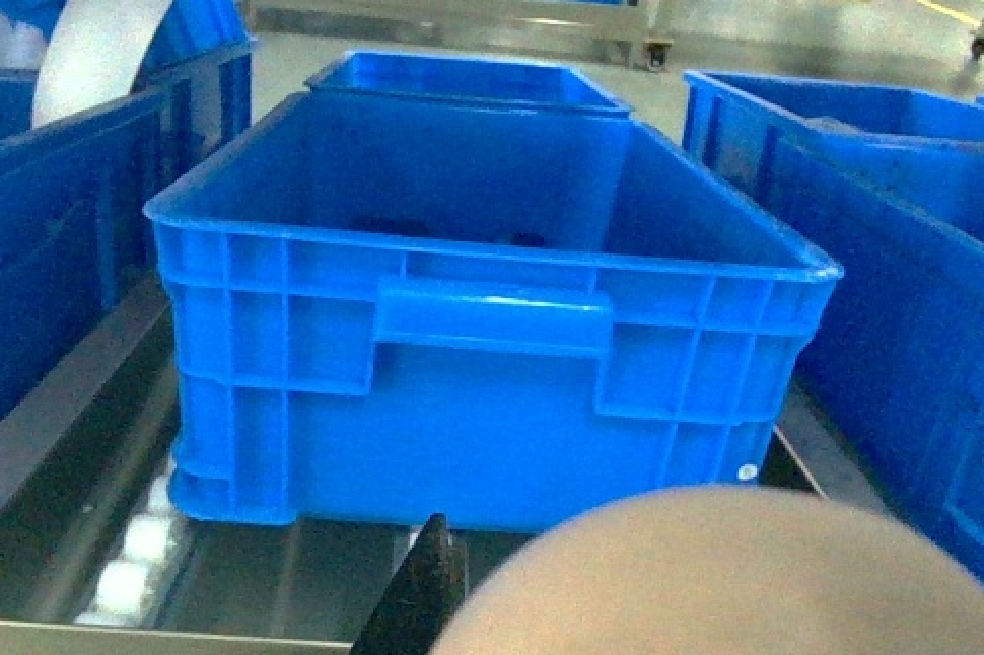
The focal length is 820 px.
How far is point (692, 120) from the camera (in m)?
1.093
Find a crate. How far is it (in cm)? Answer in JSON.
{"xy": [504, 319], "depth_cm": 35.1}
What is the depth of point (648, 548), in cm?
8.2
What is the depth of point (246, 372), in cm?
38.0
